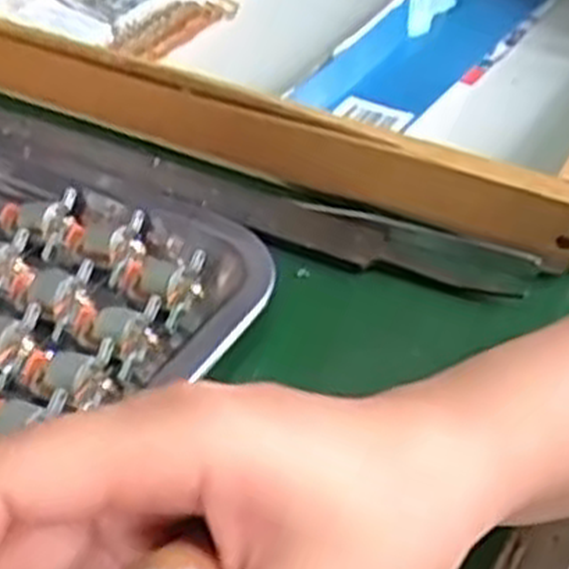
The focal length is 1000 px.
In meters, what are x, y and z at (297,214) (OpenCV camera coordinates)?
(0.005, -0.030, 0.441)

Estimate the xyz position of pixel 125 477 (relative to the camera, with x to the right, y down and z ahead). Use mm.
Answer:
(-29, 36, 181)

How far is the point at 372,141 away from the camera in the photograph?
43.2 cm

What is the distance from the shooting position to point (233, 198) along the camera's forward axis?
1.477 ft

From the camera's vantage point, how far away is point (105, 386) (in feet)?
1.132

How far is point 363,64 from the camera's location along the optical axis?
1.871 ft

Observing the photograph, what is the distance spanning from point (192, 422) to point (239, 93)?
289mm

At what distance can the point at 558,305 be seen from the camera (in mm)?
405

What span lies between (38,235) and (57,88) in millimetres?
115

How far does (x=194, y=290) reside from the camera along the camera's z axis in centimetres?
38.9

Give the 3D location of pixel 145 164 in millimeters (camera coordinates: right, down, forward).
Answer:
(-65, -55, 462)

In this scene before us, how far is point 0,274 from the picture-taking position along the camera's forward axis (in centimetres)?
39.0

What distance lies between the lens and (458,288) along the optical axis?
1.348ft

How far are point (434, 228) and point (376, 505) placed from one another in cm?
24.7

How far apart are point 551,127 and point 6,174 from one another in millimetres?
276

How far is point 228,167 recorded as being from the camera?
475 mm
